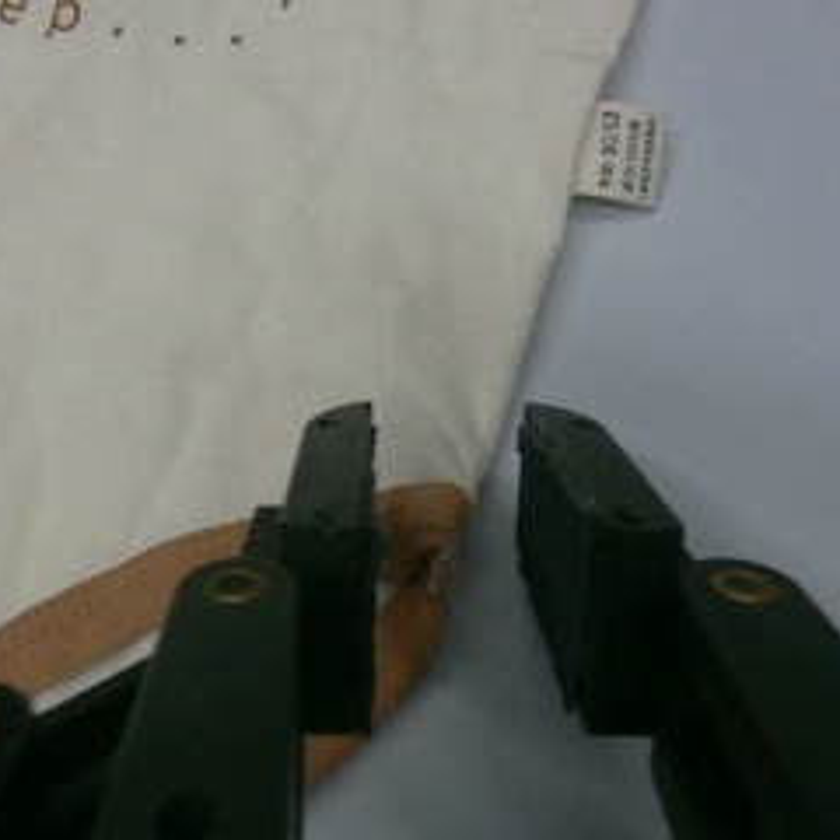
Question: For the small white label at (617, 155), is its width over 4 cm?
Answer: No.

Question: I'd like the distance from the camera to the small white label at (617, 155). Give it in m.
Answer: 0.139 m.

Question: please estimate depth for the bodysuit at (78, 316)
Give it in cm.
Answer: 14.3 cm.

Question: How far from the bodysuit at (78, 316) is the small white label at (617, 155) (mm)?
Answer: 105 mm.

